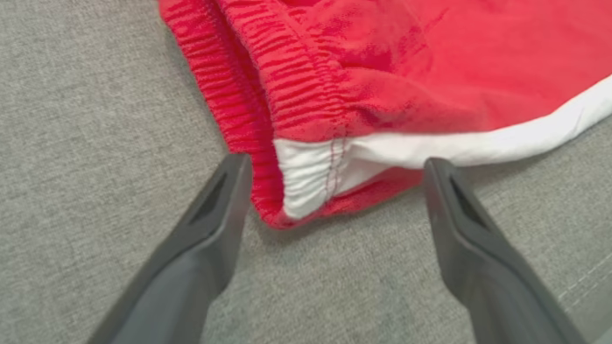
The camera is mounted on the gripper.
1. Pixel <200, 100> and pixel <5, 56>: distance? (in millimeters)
About 65 mm.
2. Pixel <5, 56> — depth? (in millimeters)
About 138 mm.
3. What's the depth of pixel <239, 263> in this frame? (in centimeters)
About 12.5 cm.
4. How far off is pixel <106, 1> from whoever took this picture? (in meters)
About 0.157 m.
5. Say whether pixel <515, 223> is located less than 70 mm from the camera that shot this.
No.
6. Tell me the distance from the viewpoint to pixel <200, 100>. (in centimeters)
About 14.4 cm.
